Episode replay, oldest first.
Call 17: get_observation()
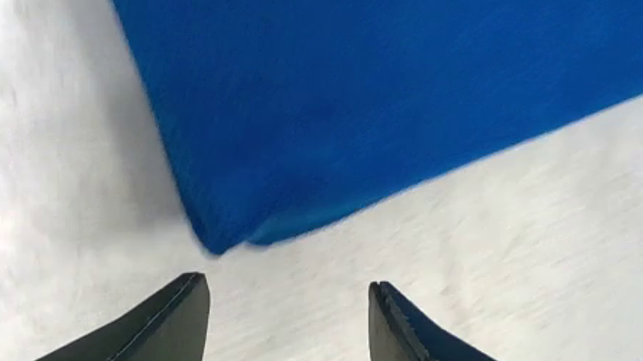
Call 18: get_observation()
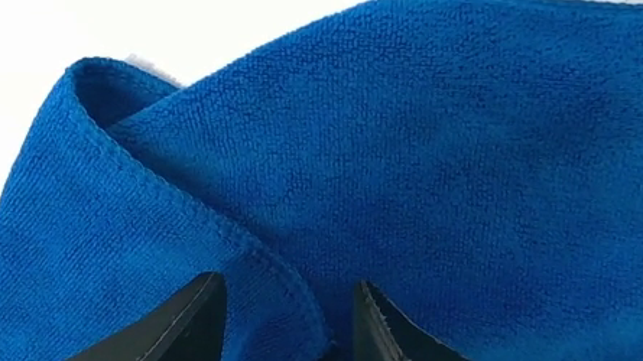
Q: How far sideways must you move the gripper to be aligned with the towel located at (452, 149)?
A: Right: 0.041 m
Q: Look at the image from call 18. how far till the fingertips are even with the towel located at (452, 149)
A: Roughly 0.023 m
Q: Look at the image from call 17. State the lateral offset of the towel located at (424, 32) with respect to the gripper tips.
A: Right: 0.044 m
